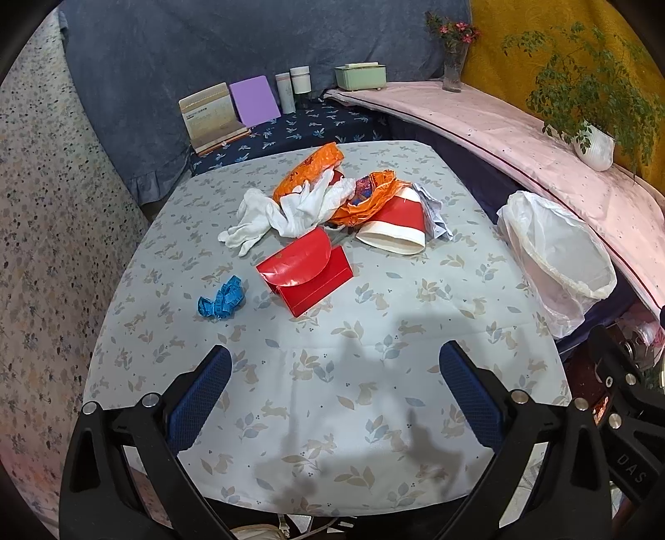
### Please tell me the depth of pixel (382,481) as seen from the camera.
Pixel (382,481) sits about 16.5 centimetres away.

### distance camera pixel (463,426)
Maybe 18.6 centimetres.

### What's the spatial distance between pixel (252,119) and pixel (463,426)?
~111.7 centimetres

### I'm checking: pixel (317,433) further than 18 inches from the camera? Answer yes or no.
no

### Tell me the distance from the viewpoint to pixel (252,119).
87.0 centimetres.

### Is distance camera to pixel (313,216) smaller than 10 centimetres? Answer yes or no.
no

